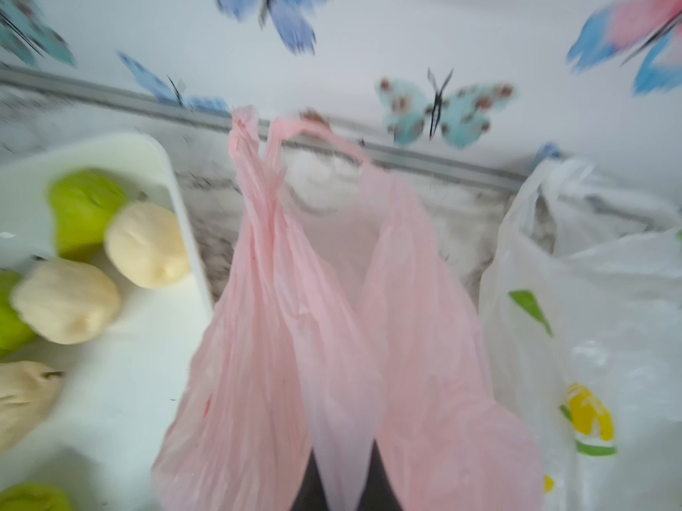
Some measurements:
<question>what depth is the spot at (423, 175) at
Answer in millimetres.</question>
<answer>378 mm</answer>
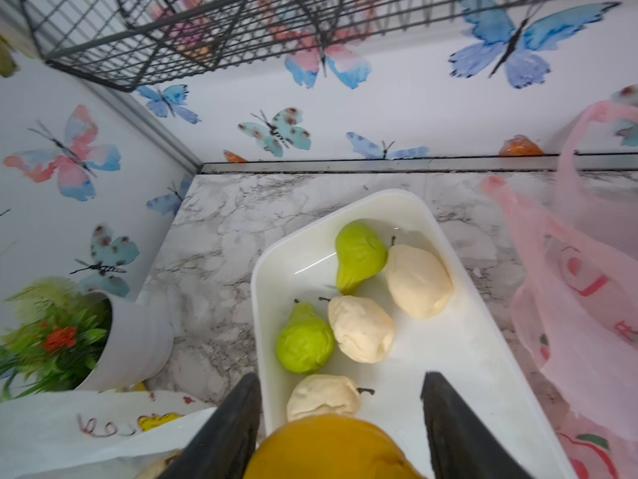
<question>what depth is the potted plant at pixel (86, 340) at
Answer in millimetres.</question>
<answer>349 mm</answer>
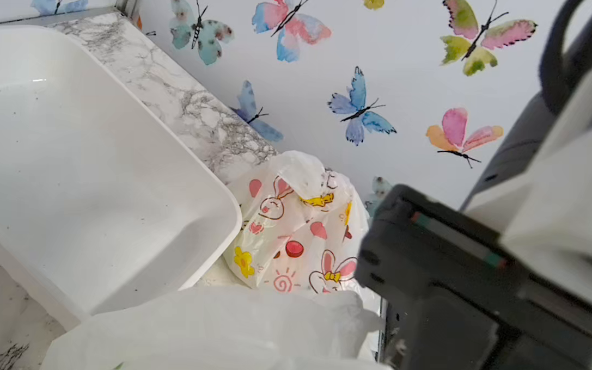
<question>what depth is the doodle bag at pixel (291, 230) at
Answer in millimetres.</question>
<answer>485 mm</answer>
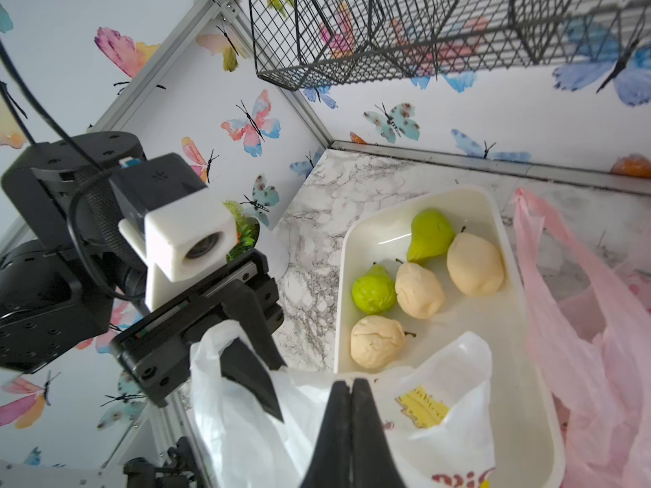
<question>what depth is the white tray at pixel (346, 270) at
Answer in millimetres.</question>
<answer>466 mm</answer>
